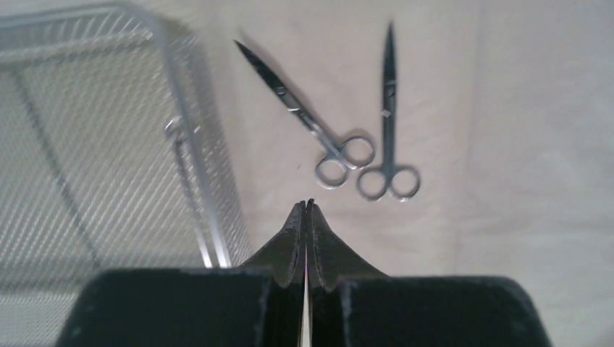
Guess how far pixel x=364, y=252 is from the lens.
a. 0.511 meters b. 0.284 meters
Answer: b.
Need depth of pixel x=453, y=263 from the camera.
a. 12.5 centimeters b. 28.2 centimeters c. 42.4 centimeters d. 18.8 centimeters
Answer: b.
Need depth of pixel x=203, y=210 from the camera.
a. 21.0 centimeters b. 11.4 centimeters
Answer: a.
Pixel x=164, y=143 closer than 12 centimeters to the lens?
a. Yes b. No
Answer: b.
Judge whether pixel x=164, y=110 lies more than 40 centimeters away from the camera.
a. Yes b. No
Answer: b.
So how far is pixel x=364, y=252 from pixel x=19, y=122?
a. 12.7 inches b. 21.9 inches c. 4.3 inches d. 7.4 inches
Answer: a.
